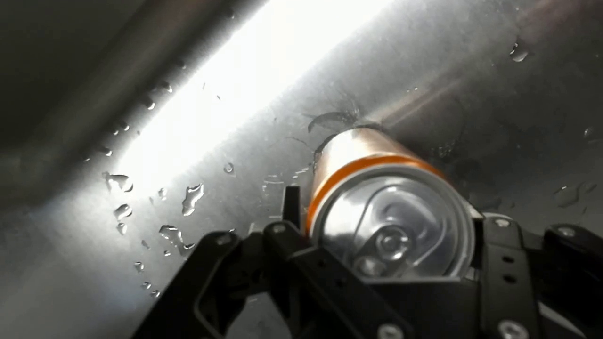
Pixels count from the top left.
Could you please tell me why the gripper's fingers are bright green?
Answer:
They are actually black.
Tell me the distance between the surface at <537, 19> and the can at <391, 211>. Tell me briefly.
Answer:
Roughly 5.8 in.
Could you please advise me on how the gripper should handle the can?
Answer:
Hold it gently around its sides, using just enough force to keep it from slipping without denting the thin metal.
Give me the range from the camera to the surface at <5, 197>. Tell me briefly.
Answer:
8.8 in or so.
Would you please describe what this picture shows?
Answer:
A black robotic gripper is positioned around a metal drink can with an orange band near its top, against a shiny metal surface dotted with water drops.
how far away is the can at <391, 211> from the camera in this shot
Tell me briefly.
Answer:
I'd estimate 4.5 in.
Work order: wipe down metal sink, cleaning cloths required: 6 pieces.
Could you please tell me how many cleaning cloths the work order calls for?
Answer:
The work order calls for 6 pieces.
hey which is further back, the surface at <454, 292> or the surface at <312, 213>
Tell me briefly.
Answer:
The surface at <312, 213> is the more distant one.
